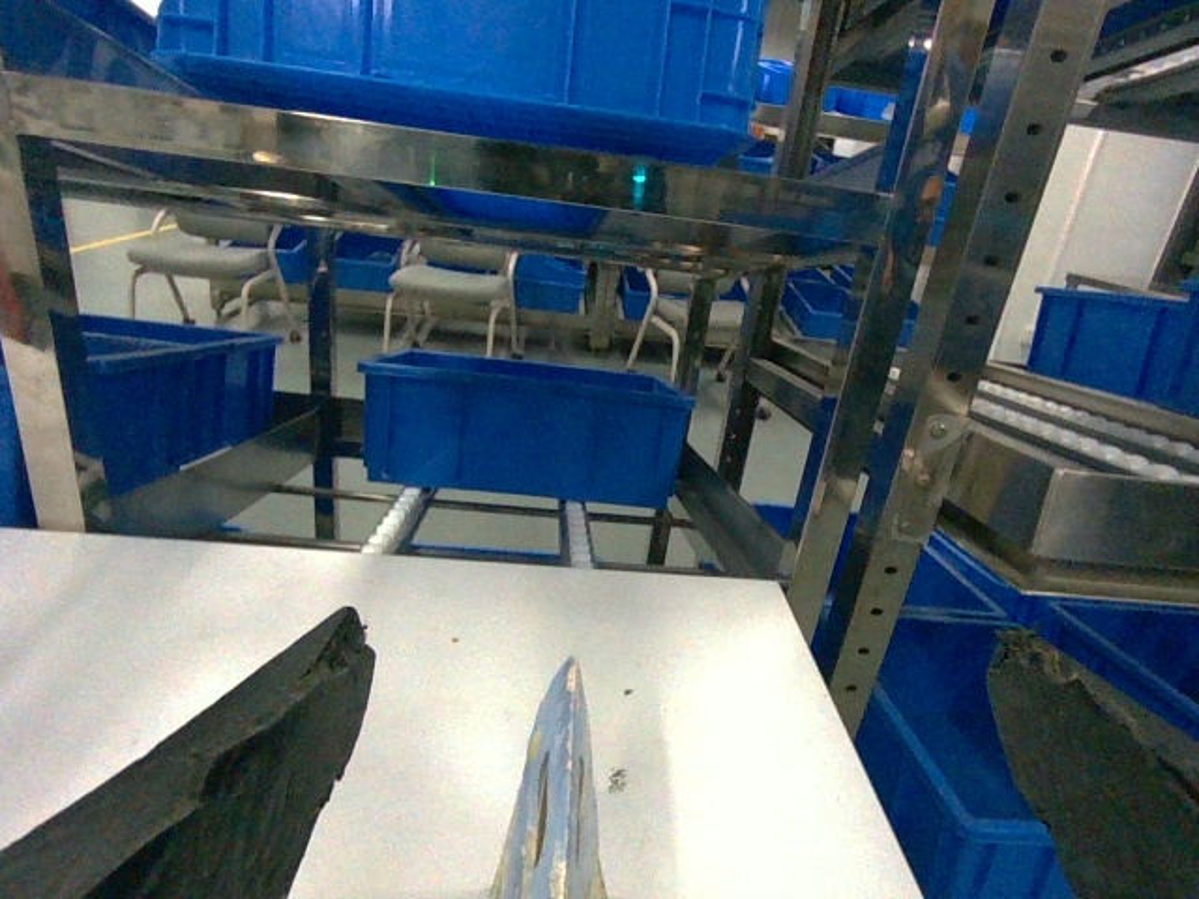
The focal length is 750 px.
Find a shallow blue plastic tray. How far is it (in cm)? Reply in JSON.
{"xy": [501, 426], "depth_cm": 105.3}
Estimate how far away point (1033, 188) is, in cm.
58.1
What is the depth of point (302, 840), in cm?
8.7
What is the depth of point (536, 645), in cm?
56.6
